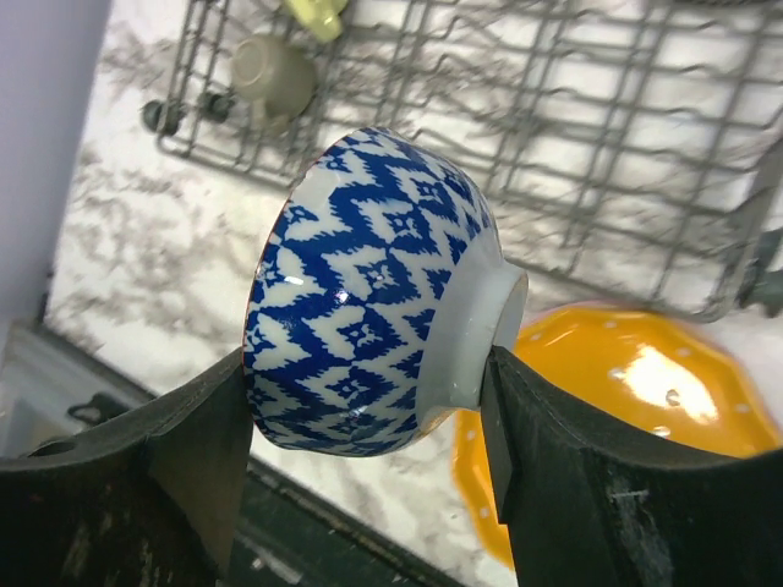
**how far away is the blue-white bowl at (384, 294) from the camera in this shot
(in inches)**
Approximately 4.5 inches

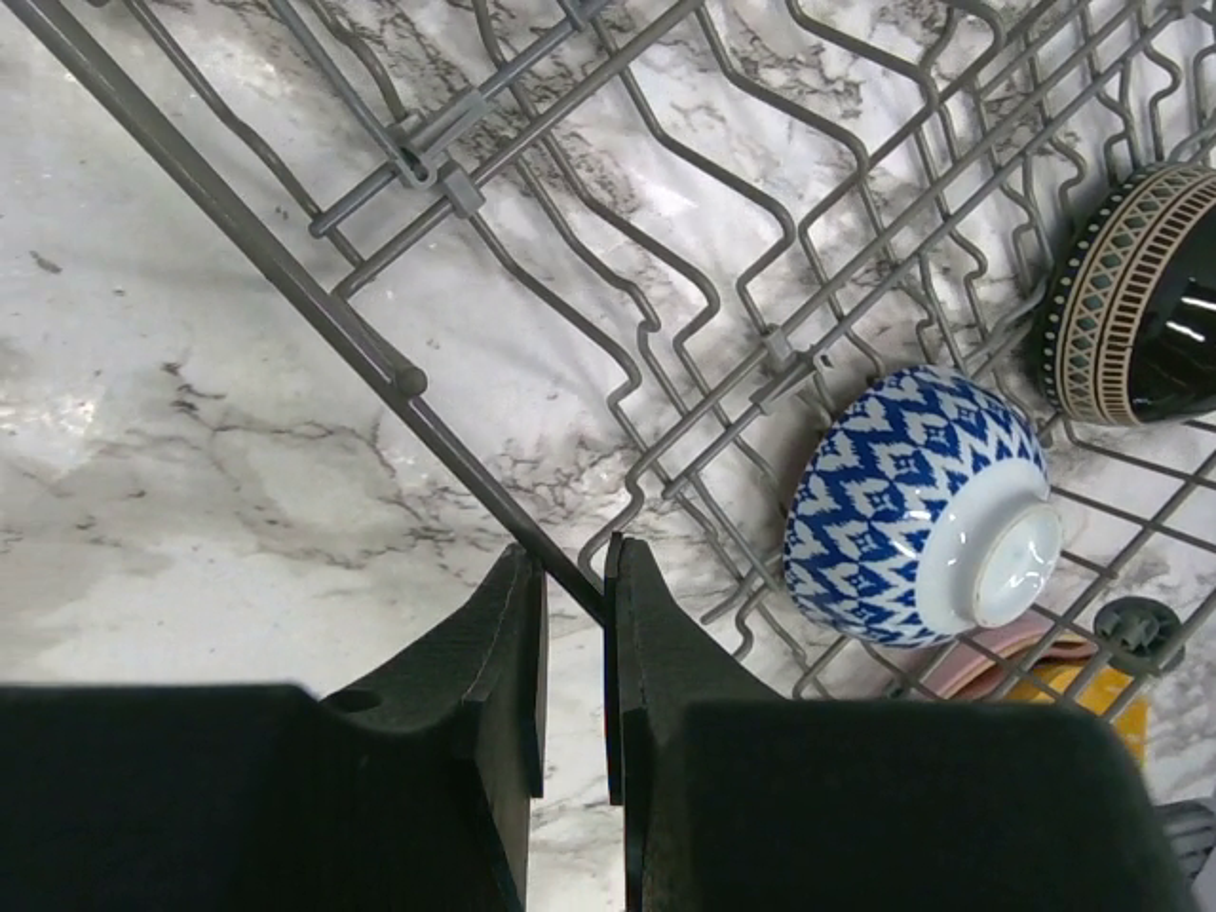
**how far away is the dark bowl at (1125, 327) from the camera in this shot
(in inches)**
Approximately 11.2 inches

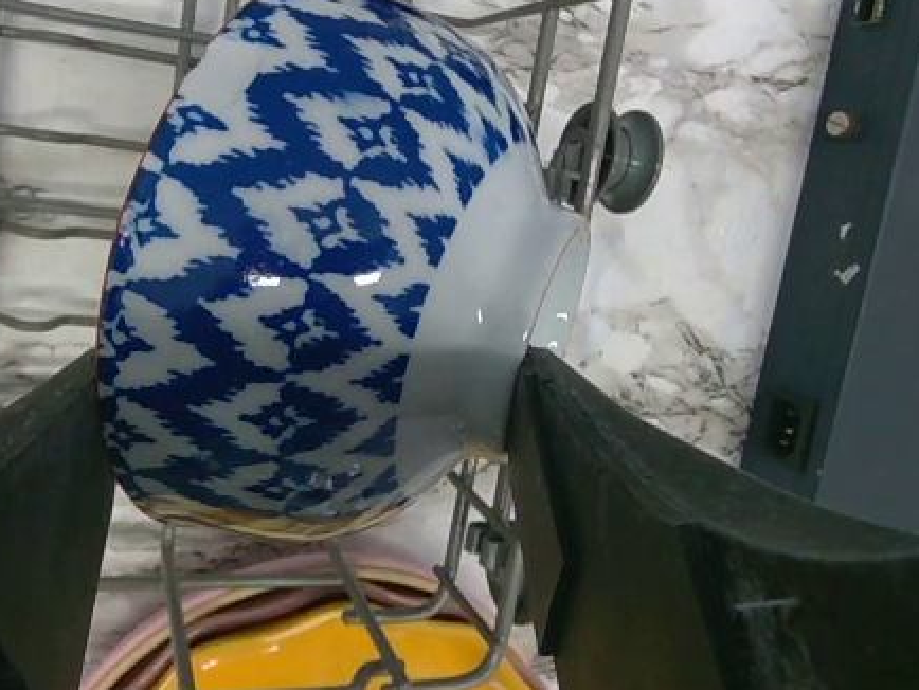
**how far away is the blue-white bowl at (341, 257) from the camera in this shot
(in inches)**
Approximately 4.7 inches

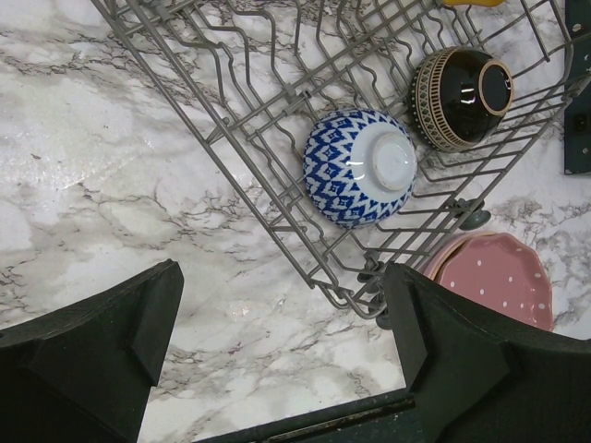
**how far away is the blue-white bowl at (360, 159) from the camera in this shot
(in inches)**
Approximately 11.8 inches

